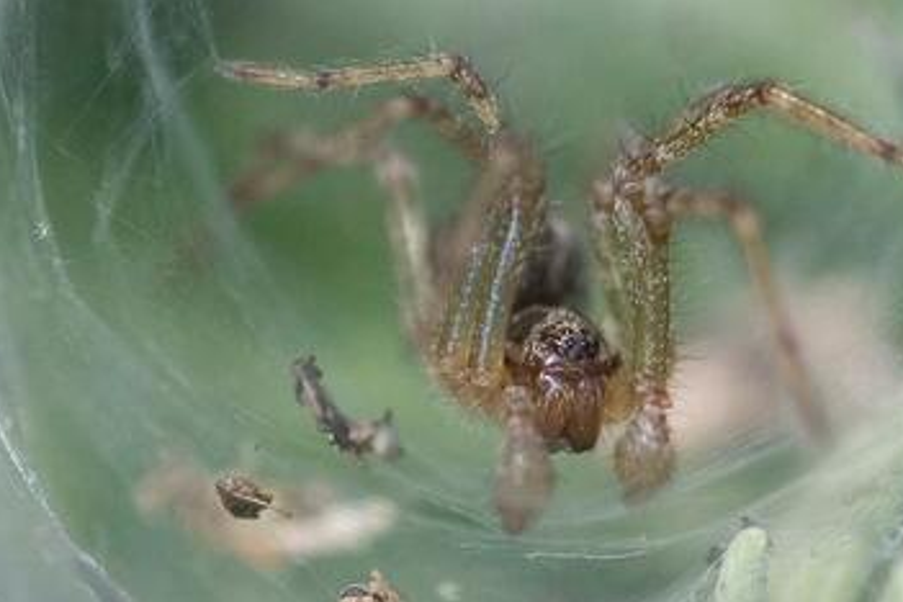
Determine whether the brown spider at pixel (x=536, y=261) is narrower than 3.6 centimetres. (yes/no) Yes.
